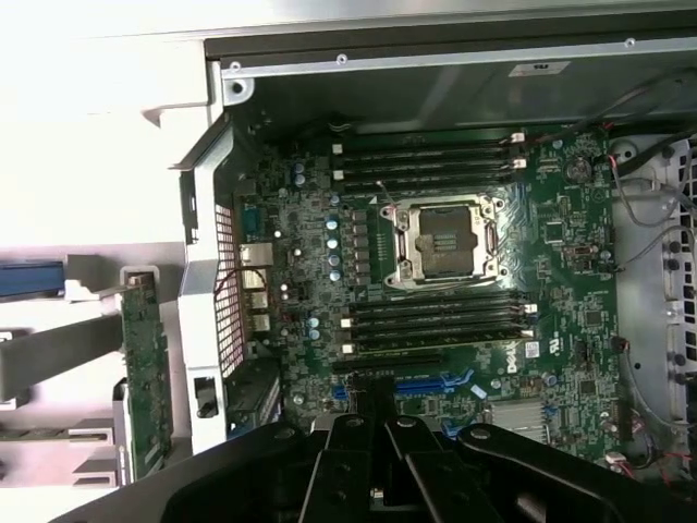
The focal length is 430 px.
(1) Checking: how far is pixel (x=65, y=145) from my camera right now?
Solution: 363 mm
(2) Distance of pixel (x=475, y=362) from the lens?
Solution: 355 mm
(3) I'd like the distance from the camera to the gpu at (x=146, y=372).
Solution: 310 mm
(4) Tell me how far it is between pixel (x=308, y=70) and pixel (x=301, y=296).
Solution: 182 mm
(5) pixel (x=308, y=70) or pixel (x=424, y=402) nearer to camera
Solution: Pixel (x=308, y=70)
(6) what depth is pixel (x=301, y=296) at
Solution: 340 mm
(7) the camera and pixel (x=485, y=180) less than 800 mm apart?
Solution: Yes
